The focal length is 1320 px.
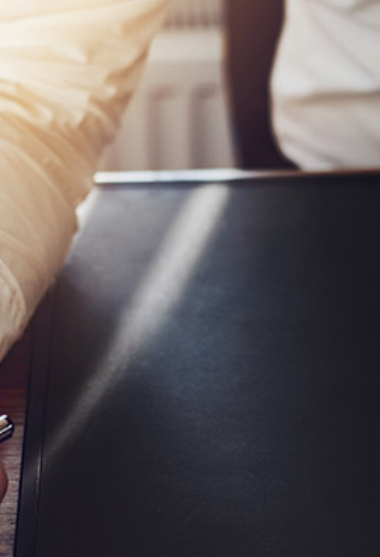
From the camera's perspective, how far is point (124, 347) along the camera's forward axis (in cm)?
80

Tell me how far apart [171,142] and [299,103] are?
0.50 m

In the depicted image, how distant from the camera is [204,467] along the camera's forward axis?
0.70 meters

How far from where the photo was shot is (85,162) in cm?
98

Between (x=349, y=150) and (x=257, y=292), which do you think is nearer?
(x=257, y=292)

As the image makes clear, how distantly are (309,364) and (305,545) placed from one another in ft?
0.49

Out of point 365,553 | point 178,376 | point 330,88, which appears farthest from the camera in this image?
point 330,88

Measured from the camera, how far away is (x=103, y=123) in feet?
3.36

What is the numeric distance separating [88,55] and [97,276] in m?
0.22

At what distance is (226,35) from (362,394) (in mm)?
649

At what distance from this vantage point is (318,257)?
0.88 m

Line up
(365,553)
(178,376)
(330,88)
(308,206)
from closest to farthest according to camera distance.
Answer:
(365,553)
(178,376)
(308,206)
(330,88)

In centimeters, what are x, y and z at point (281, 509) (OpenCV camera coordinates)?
(5, 11, 67)

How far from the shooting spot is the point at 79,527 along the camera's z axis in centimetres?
67

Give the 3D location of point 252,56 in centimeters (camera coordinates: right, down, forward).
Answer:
(6, -22, 132)

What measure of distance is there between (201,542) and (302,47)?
0.66 meters

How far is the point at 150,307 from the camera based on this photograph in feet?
2.76

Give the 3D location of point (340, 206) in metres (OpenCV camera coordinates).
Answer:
(0.11, -0.05, 0.94)

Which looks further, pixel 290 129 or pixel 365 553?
pixel 290 129

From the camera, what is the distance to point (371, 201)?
947mm

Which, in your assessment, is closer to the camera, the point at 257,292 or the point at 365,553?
the point at 365,553

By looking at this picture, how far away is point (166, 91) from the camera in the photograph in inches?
65.0

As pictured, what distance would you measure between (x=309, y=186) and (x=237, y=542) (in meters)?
0.39
